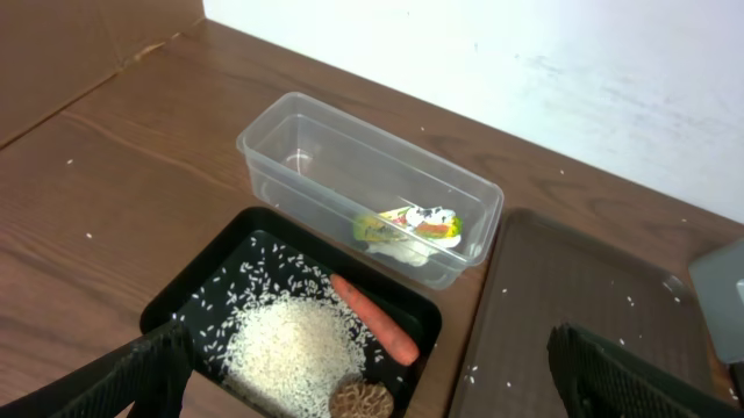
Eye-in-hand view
What is the remaining forward travel for the fingers to reach the carrot at pixel (393, 338) in centimetres? Roughly is fine. Format: JSON Answer: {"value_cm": 24}
Does the carrot at pixel (393, 338) appear on the left or right relative to the tool tip? Format: JSON Answer: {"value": "right"}
